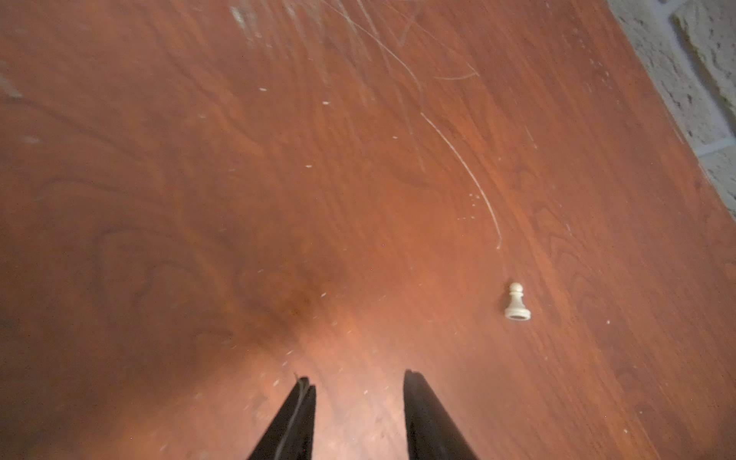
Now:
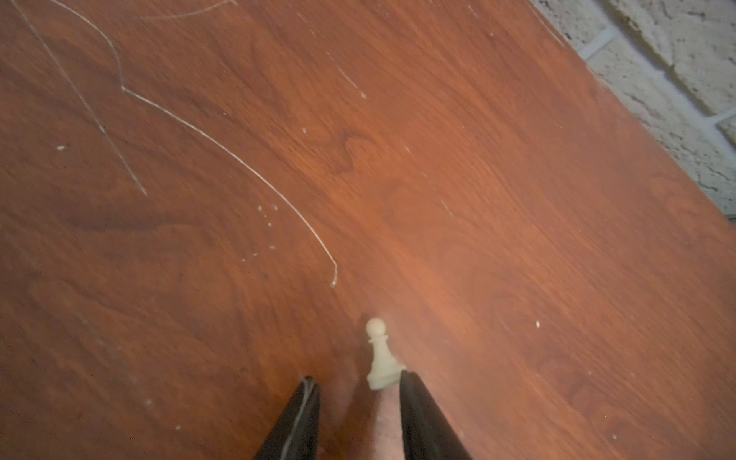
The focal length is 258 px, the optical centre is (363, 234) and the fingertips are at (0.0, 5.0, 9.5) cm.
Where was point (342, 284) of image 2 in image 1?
[502, 250]
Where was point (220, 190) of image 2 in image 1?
[454, 179]
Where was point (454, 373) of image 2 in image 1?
[550, 324]
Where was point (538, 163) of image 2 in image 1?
[637, 222]
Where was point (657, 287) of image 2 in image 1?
[707, 340]
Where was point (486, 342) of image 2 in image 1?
[572, 316]
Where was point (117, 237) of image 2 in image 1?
[409, 187]
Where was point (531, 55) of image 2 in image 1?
[654, 146]
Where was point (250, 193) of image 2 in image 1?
[467, 185]
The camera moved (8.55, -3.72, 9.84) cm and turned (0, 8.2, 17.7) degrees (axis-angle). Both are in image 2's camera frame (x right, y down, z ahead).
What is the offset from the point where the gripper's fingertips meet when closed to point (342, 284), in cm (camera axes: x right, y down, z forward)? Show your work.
Same point in image 1: (502, 250)
Lens distortion: small
With the camera's turn undone = (502, 250) rotated by (0, -8.2, -17.7) degrees = (456, 214)
Shift in x = 456 - 342 = 114 px
Pixels from centre = 456 - 363 = 93 px
Depth = (focal length × move right - pixels from centre × move ahead) / shift = (258 × 8.55 - 93 × 9.84) / 114 = (2205.9 - 915.12) / 114 = 1290.78 / 114 = 11.3 cm
Right of the camera = (x - centre x) × depth / focal length = (342 - 363) × 11.3 / 258 = -0.9 cm
Down from the camera = (y - centre y) × depth / focal length = (284 - 234) × 11.3 / 258 = 2.2 cm
Offset = (right, down, depth) - fingertips = (-0.9, 2.2, 11.3) - (0.0, 5.0, 9.5) = (-0.9, -2.8, 1.8) cm
Between the fingers? no
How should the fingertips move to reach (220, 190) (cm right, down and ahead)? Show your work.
Same point in image 1: (454, 179)
Lens distortion: small
With the camera's turn undone = (454, 179) rotated by (0, -8.2, -17.7) degrees = (395, 162)
Shift in x = 395 - 220 = 175 px
Pixels from centre = 395 - 363 = 32 px
Depth = (focal length × move right - pixels from centre × move ahead) / shift = (258 × 8.55 - 32 × 9.84) / 175 = (2205.9 - 314.88) / 175 = 1891.02 / 175 = 10.8 cm
Right of the camera ≈ -6.0 cm
Down from the camera ≈ -1.7 cm
Offset = (right, down, depth) - fingertips = (-6.0, -1.7, 10.8) - (0.0, 5.0, 9.5) = (-6.0, -6.7, 1.3) cm
Between the fingers? no
